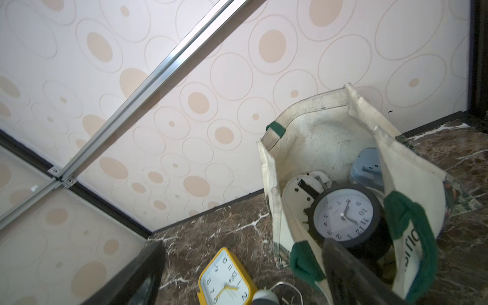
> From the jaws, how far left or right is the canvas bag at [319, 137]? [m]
right 0.185
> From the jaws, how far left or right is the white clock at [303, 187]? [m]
right 0.123
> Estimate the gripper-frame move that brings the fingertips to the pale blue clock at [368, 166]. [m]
right 0.237, down 0.083, forward 0.219
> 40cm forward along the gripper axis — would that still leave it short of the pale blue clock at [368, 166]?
no
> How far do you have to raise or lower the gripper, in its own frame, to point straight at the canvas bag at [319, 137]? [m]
down 0.072
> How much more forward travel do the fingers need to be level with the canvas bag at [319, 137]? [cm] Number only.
33.2
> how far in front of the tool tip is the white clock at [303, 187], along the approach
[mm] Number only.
224
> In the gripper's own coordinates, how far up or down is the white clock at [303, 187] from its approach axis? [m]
down 0.132
